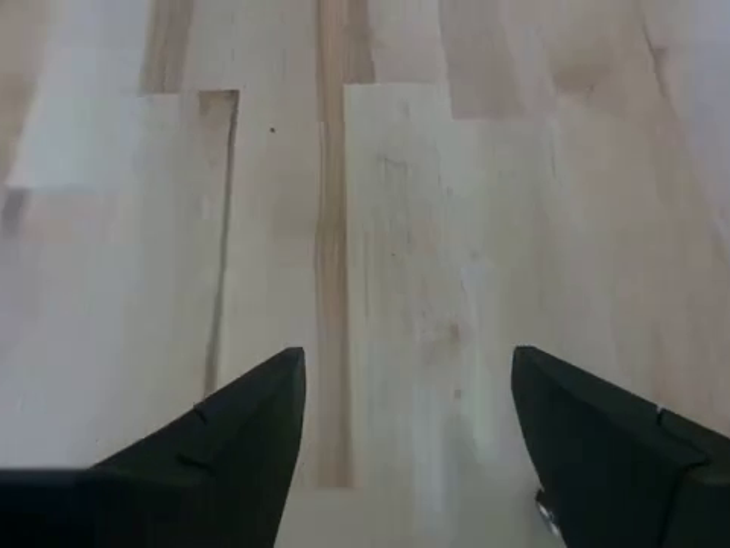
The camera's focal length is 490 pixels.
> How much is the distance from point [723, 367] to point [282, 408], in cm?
14.9 cm
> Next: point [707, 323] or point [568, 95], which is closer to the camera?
point [707, 323]
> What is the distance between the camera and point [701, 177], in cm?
18.5 cm
